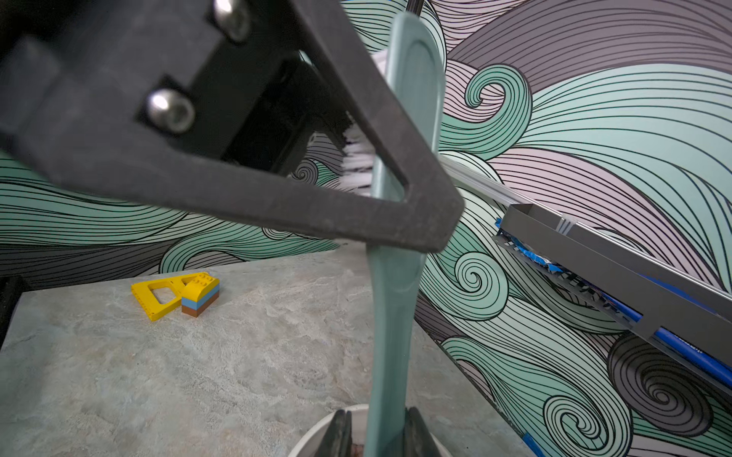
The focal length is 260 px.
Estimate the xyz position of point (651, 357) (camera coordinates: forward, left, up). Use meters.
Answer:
(0.405, -0.450, -0.192)

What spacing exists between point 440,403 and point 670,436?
341 mm

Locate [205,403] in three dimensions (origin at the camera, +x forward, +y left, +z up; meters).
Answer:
(0.372, 0.235, -0.240)

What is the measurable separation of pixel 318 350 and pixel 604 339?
1.668 feet

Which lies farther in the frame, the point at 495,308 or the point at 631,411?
the point at 495,308

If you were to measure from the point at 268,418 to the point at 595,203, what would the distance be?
0.624m

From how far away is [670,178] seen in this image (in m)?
0.377

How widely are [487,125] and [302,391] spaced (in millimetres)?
612

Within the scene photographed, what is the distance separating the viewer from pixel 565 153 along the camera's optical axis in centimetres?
47.0

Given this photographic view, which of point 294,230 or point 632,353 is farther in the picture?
point 632,353

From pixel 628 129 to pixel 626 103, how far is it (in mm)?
39

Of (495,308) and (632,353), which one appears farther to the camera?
(495,308)

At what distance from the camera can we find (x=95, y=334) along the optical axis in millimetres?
395

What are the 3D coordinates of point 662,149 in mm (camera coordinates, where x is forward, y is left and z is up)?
(384, -443, 108)

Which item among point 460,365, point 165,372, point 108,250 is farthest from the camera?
point 460,365

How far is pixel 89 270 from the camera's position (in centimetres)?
54.3

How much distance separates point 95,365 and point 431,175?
54.2 centimetres

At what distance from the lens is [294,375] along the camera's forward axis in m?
0.434

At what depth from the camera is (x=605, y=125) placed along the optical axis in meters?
0.428

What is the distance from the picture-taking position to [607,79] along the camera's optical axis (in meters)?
0.418

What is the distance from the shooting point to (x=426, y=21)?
660mm

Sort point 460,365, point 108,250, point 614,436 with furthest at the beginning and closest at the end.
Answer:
point 460,365 > point 108,250 > point 614,436

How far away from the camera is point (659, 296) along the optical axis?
282 millimetres
